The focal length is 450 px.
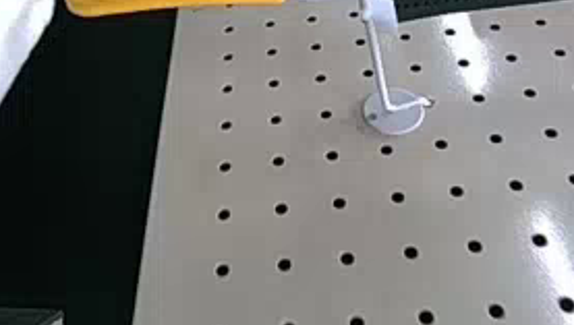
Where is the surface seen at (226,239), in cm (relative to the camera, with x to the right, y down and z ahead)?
(-2.9, 3.7, 22.0)

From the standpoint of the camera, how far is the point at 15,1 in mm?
188

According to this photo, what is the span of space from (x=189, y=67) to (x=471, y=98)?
0.573 feet

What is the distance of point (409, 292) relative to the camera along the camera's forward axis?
198 millimetres

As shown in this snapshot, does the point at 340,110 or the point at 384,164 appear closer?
the point at 384,164

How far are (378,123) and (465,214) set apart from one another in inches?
2.60

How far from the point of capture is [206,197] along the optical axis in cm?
23.4

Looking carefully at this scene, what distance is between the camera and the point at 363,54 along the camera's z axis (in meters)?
0.282

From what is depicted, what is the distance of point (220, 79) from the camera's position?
0.282 m

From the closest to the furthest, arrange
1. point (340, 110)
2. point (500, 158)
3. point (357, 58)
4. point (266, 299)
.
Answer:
point (266, 299) → point (500, 158) → point (340, 110) → point (357, 58)

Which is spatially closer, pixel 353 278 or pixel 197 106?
pixel 353 278

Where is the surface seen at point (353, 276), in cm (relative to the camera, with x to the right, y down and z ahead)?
(2.9, 5.1, 20.4)

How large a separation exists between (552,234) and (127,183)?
0.230 meters

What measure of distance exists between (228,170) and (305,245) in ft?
0.201

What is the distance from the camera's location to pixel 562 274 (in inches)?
7.72

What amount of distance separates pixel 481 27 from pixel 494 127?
83 mm

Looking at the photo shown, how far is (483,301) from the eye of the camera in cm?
19.3

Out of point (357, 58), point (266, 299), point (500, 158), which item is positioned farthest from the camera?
point (357, 58)

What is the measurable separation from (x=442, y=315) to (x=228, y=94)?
0.551ft

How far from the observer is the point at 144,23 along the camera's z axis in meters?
0.359

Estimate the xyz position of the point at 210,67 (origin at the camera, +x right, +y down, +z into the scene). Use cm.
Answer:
(-5.0, -6.2, 28.9)

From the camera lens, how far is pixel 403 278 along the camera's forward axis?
201 millimetres

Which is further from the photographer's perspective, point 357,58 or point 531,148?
point 357,58
